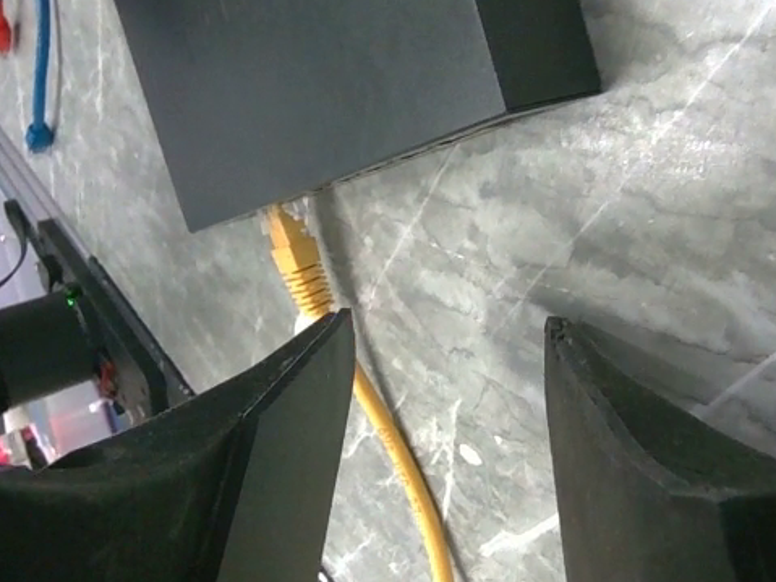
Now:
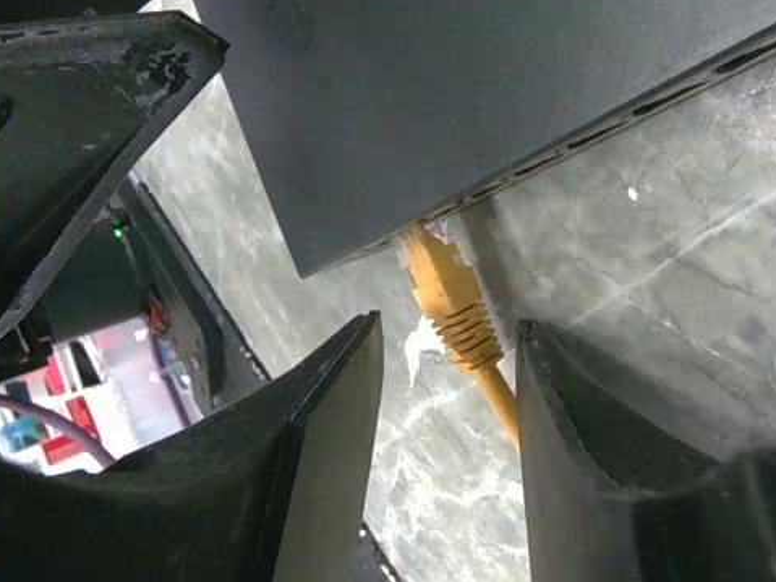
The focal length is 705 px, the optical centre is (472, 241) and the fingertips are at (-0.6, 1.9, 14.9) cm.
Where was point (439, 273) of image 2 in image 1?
[289, 239]
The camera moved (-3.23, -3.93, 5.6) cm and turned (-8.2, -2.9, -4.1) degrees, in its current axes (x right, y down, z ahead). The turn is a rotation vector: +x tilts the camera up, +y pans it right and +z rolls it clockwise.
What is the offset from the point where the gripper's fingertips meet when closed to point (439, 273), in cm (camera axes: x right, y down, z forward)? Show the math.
Same point in image 1: (289, 239)
Lens distortion: small
Without the rotation = (289, 239) rotated by (8.2, 2.9, 4.1) degrees = (329, 126)
Parallax in y = 126 - 273 = -147 px
Pixels from centre = 126 - 241 = -115 px
Depth = (focal length * move down - pixels from centre * move ahead) / parallax = (705 * (-3.93) - (-115) * 5.6) / (-147) = (-2770.65 - (-644)) / (-147) = -2126.65 / (-147) = 14.5 cm
Right of the camera = (x - centre x) * depth / focal length = (439 - 472) * 14.5 / 705 = -0.7 cm
Down from the camera = (y - centre y) * depth / focal length = (273 - 241) * 14.5 / 705 = 0.7 cm
From the fingertips = (right, down, depth) - fingertips = (-0.7, 0.7, 14.5) - (-0.6, 1.9, 14.9) = (-0.1, -1.2, -0.4) cm
Between the fingers? maybe
